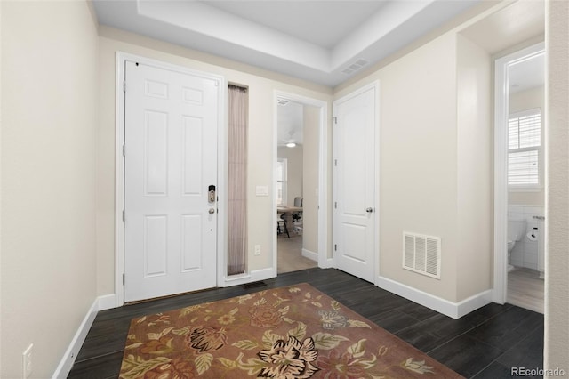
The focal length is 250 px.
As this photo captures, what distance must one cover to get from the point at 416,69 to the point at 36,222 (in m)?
3.42

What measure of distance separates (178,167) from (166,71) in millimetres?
1084

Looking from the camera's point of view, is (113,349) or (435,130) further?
(435,130)

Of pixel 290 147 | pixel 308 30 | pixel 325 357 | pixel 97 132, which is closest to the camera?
pixel 325 357

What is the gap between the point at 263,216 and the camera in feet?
11.1

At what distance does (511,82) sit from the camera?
3.62 meters

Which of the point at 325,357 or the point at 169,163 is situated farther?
the point at 169,163

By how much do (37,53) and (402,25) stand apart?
2.90m

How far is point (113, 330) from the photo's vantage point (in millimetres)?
2096

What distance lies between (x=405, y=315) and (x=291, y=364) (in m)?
1.33

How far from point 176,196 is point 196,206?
0.84 feet

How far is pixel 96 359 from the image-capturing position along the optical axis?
1742mm

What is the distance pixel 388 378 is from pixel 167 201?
99.7 inches

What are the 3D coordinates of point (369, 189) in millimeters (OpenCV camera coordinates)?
(1129, -6, 3283)

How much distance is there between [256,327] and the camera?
213cm

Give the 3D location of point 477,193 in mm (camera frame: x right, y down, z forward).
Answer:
(1995, 41, 2547)

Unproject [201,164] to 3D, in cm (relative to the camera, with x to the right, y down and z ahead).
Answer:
(-99, -30, 294)

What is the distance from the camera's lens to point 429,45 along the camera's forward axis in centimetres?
257

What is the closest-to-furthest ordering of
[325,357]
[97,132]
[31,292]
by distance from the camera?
1. [31,292]
2. [325,357]
3. [97,132]

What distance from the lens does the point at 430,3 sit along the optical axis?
7.18 ft

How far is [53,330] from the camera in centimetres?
143

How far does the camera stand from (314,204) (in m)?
4.27

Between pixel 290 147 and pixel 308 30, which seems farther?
pixel 290 147
